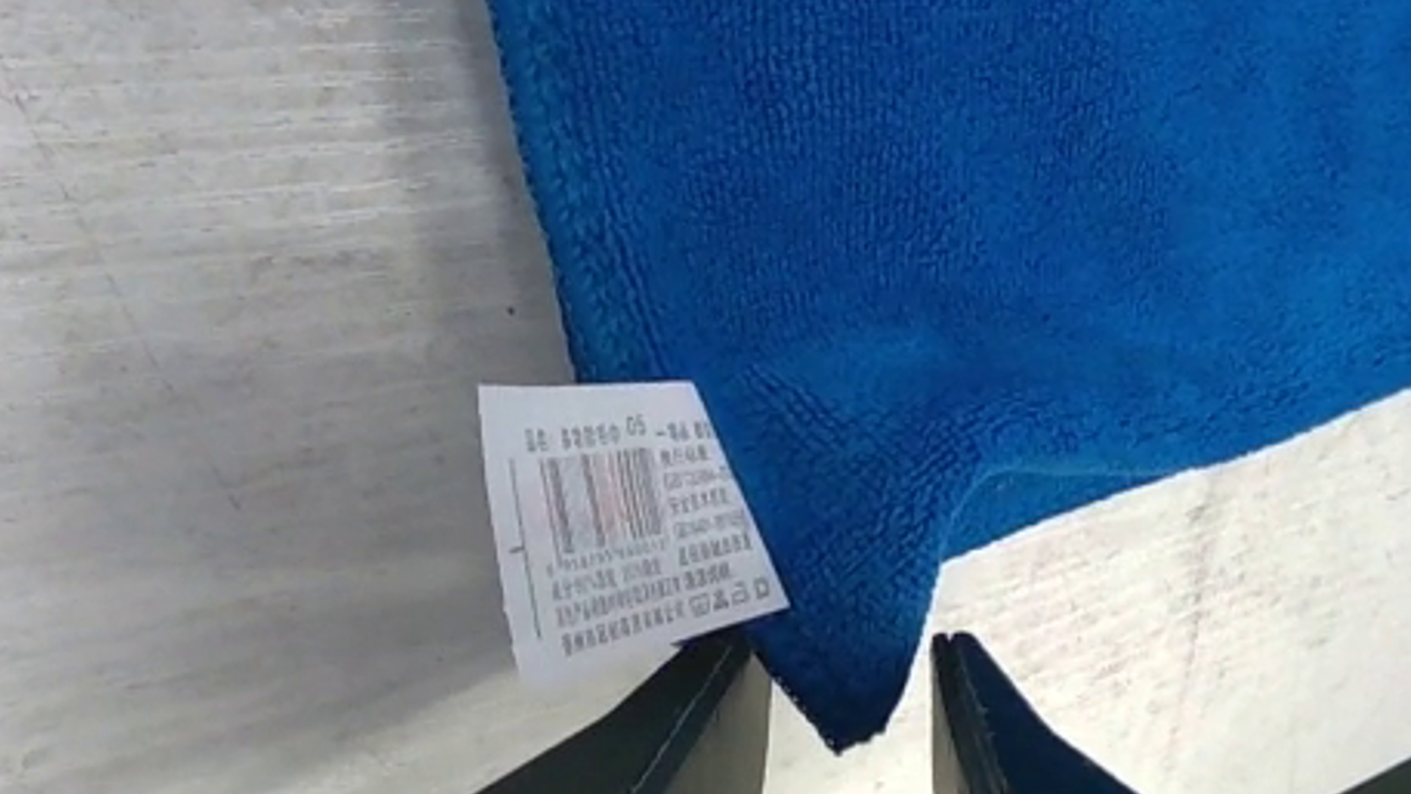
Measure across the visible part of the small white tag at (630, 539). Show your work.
Physical size ~ 2.6 cm
Endpoints: (597, 387), (655, 650)
Apparent size = sqrt((655 - 597)**2 + (650 - 387)**2) = 269 px
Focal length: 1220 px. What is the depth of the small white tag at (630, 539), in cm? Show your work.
Distance from the camera = focal length * physical size / apparent size = 1220 * 2.6 / 269 = 11.8 cm
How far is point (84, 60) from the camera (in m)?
0.10
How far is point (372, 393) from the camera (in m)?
0.13
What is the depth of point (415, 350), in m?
0.13
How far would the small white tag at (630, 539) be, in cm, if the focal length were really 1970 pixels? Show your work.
Distance from the camera = focal length * physical size / apparent size = 1970 * 2.6 / 269 = 19.0 cm
